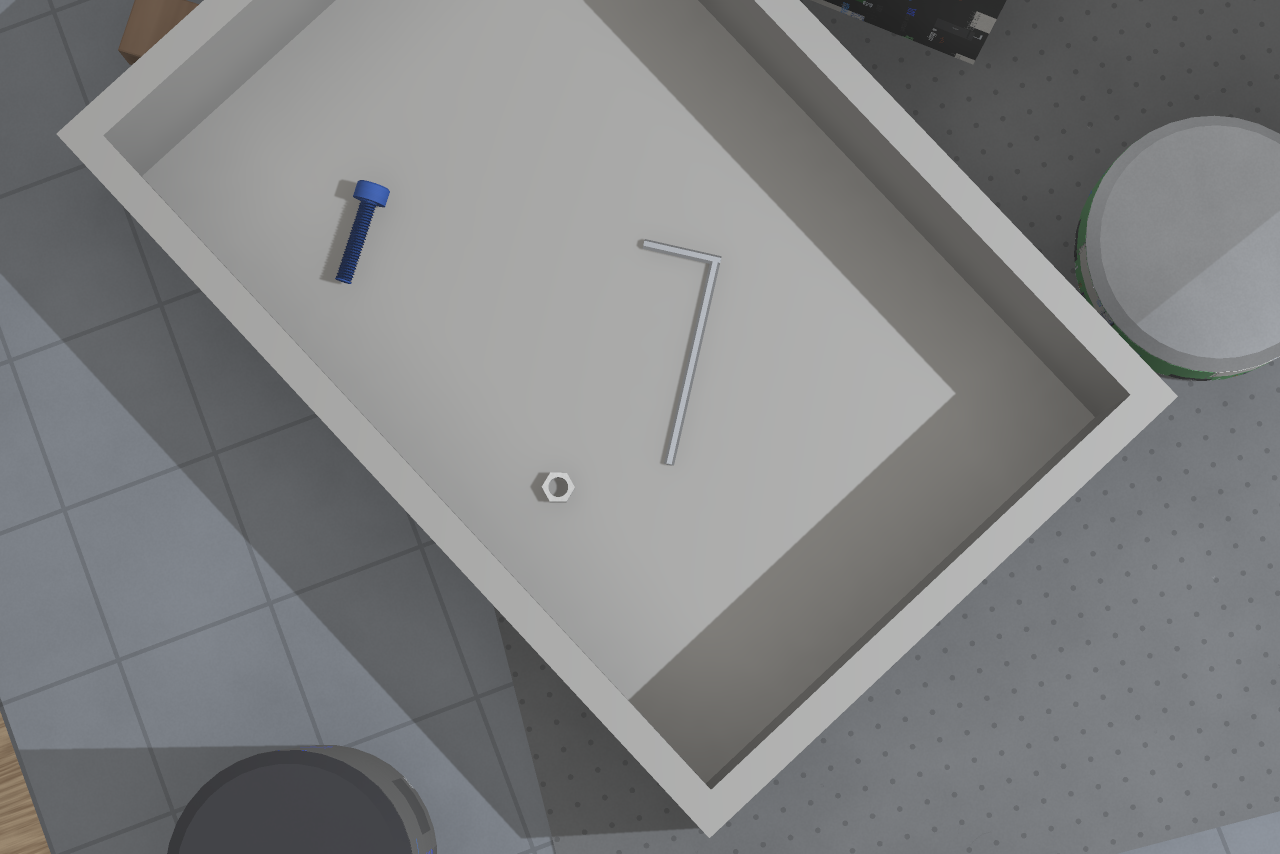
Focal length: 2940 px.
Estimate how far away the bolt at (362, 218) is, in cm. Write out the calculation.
Physical size ≈ 3.4 cm
Edge pixels: (342, 281), (375, 183)
Apparent size = √((375 − 342)² + (281 − 183)²) = 103 px
Depth = focal length × physical size ÷ apparent size = 2940 × 3.4 ÷ 103 = 97.0 cm
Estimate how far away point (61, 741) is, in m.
0.982
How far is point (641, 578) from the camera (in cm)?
98.3
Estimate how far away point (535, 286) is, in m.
0.992
